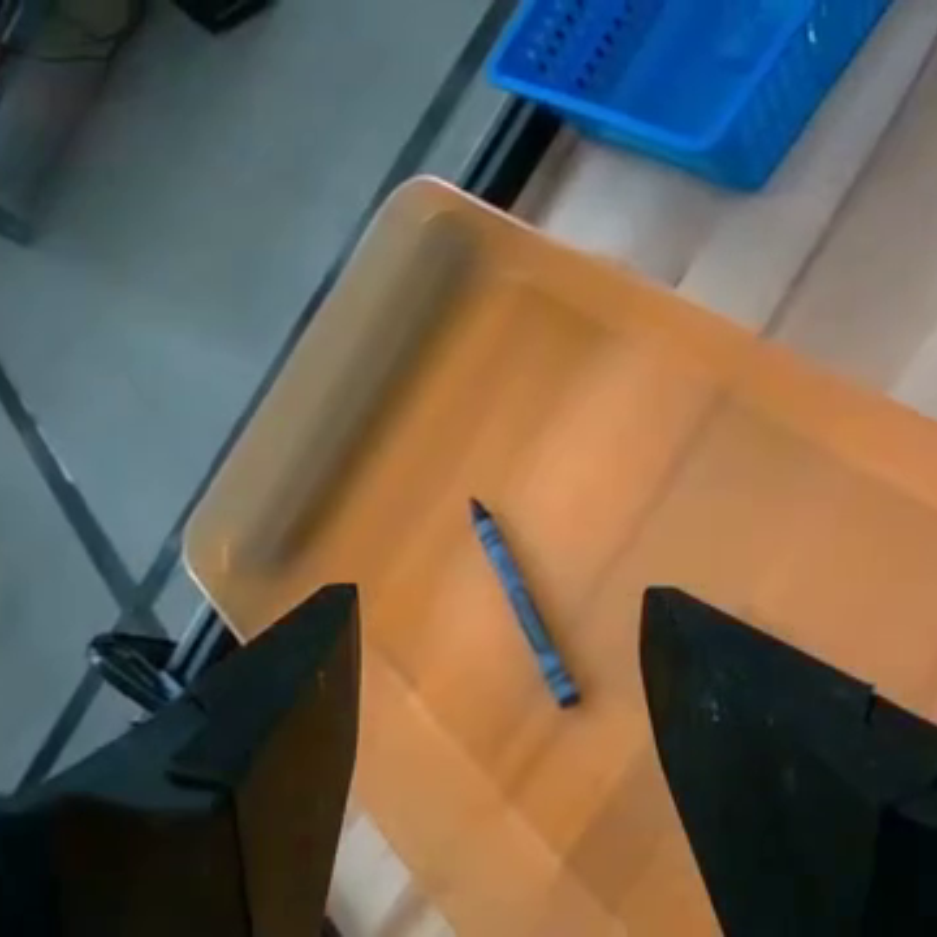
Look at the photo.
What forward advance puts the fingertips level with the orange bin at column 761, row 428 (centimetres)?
18

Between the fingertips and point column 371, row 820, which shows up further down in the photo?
point column 371, row 820

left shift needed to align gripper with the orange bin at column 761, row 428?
no

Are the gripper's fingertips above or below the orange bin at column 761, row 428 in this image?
below

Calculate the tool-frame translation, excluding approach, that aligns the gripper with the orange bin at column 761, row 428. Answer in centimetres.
right: 10, down: 3

